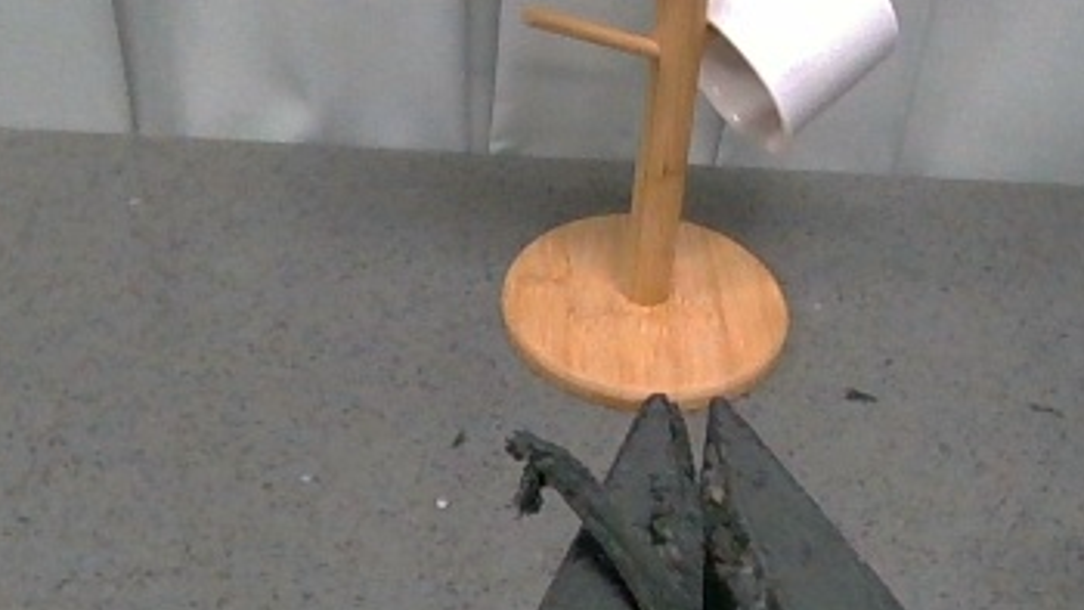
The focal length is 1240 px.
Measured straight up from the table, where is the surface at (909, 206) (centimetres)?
0.0
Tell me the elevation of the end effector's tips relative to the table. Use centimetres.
28.1
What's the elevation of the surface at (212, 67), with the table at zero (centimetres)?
4.1
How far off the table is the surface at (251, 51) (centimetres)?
5.2
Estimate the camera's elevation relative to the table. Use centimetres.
35.4
